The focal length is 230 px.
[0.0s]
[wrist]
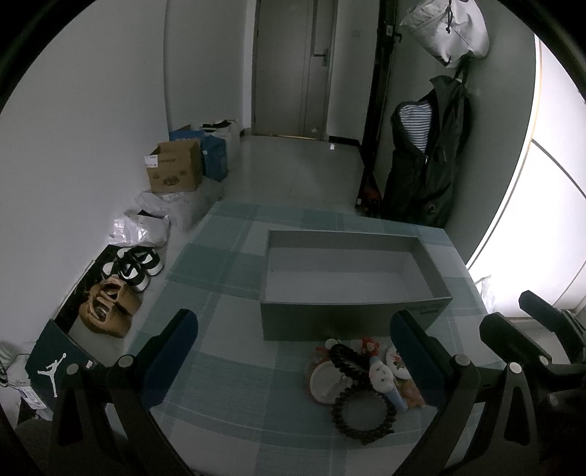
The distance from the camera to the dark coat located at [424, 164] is seventeen inches.
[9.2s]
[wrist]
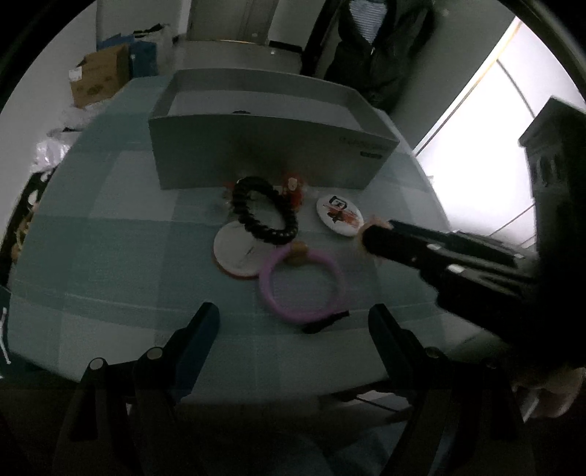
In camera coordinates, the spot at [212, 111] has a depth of seven inches.
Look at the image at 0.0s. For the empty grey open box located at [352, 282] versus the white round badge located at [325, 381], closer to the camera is the white round badge.
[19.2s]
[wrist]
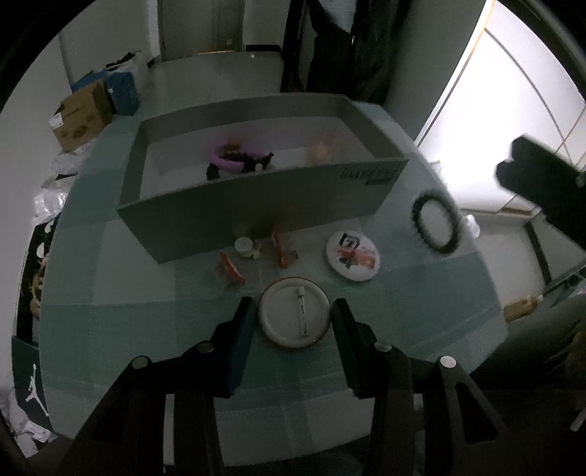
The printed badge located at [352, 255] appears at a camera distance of six inches.
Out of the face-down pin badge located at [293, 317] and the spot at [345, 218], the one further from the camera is the spot at [345, 218].
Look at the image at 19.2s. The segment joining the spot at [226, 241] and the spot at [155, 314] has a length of three inches.
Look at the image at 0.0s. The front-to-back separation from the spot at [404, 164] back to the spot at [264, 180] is thirty-six inches.
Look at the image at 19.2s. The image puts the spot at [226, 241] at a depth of six inches.
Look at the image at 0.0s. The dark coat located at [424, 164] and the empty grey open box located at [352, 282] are fifteen inches apart.
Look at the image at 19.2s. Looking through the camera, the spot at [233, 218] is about five inches away.
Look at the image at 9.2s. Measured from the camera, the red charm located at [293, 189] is six inches away.
